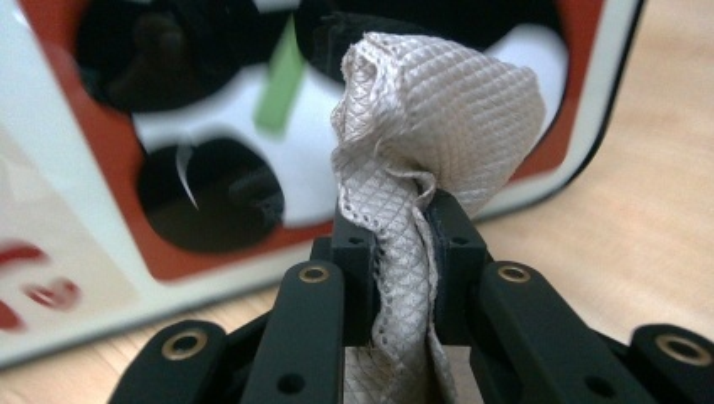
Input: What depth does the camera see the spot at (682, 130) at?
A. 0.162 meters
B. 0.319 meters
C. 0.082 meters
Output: A.
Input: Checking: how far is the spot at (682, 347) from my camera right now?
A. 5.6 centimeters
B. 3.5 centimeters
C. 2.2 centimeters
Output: A.
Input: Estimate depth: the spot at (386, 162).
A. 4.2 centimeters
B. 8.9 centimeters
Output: B.
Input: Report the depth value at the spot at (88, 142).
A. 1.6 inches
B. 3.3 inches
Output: B.
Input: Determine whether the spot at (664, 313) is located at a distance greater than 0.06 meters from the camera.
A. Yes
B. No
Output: A.
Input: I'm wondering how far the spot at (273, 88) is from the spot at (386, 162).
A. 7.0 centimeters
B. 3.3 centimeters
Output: B.
